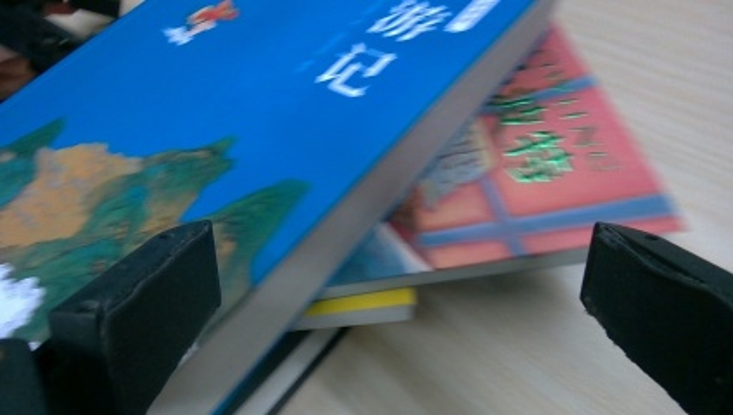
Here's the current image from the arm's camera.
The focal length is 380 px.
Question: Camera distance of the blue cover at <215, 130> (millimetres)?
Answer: 139

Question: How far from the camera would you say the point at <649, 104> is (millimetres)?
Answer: 236

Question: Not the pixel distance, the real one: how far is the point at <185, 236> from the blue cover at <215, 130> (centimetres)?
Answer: 7.7

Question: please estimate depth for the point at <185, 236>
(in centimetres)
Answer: 7.4

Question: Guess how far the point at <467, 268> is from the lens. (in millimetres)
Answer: 133

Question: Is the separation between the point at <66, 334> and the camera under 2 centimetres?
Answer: no

